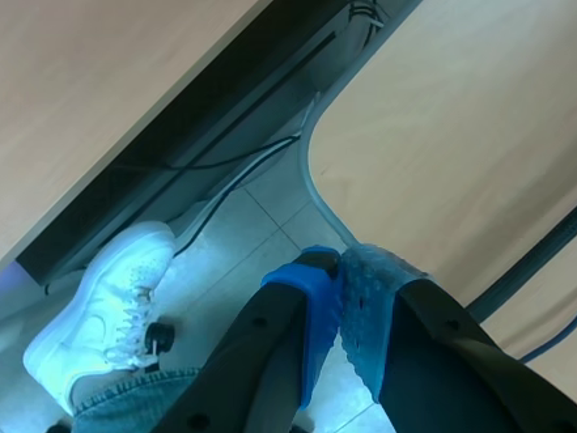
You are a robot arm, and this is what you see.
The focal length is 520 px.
Looking through the camera, the spot at (158, 215) is about 800 millimetres away.
The photo places the wooden desk near (30, 69) at a depth of 410 millimetres.
From the lens, the tiled floor near (245, 223) is about 1184 millimetres away.
The camera sees the spot at (165, 342) at a depth of 1195 millimetres.
The distance from the camera to the spot at (271, 233) is 1179 millimetres.
